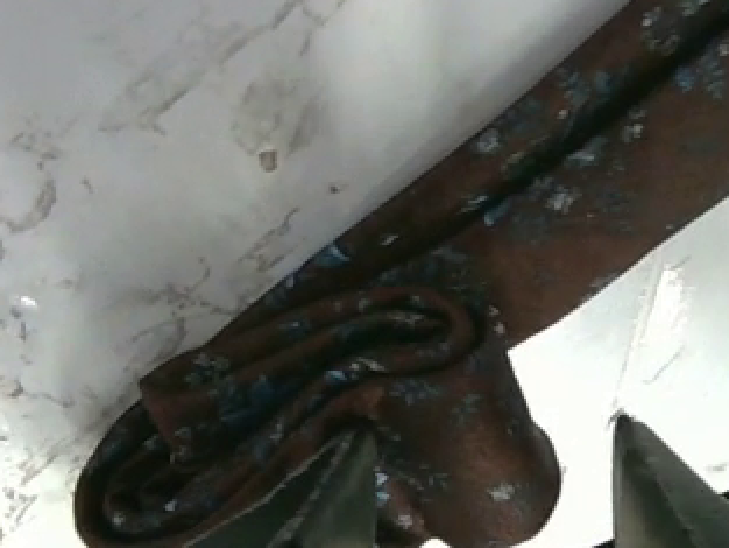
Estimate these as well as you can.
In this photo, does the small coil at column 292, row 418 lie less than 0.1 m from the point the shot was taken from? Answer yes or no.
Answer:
no
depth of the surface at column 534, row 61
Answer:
It's roughly 0.145 m from the lens.
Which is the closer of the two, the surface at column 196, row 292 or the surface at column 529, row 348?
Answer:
The surface at column 196, row 292 is closer to the camera.
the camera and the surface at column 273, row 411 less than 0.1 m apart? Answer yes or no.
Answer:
no
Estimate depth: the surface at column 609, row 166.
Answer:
It's roughly 0.148 m from the lens.
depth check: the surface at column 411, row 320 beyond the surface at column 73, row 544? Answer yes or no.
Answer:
no
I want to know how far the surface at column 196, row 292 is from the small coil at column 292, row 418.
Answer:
About 0.025 m, straight-line.
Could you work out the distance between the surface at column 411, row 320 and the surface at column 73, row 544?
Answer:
0.080 m
